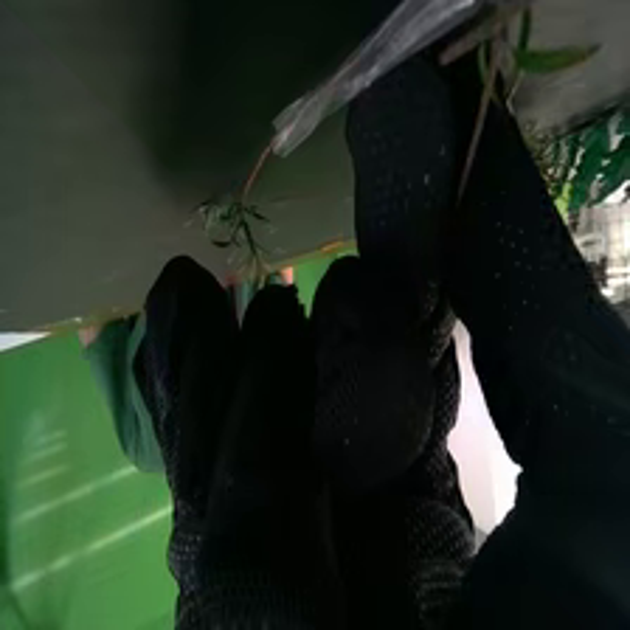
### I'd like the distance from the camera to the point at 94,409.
Estimated at 105.4 centimeters.

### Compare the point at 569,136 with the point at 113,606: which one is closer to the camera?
The point at 569,136 sits closer.

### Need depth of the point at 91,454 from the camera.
It's about 105.4 centimeters away.

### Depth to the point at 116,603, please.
Close to 107.6 centimeters.

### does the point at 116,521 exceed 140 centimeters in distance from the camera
no

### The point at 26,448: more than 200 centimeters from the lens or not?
no

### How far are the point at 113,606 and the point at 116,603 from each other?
They're about 0.9 centimeters apart.

